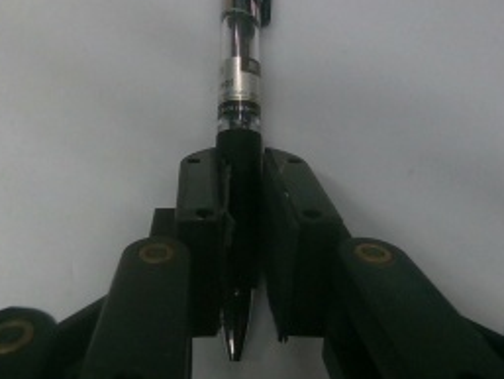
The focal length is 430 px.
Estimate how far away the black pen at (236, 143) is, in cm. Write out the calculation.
True size ≈ 1.0 cm
Edge pixels: (216, 143), (261, 145)
Apparent size = sqrt((261 - 216)^2 + (145 - 143)^2) = 45 px
Depth = focal length * true size / apparent size = 430 * 1.0 / 45 = 9.6 cm
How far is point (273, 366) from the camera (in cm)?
10.9
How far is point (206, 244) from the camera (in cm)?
7.7
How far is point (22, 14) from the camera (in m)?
0.133
